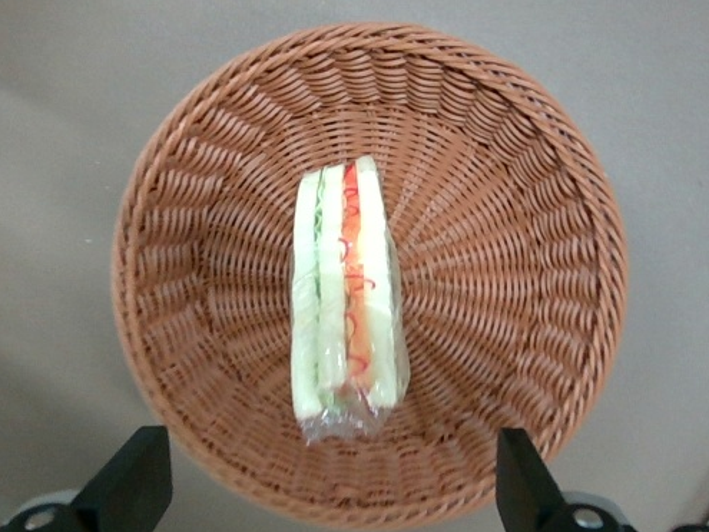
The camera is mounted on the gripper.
In this photo, does the basket seen at (519, 149) lie less than 70 cm from the point the shot was taken from?
yes

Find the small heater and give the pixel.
I don't see the small heater anywhere in the frame.

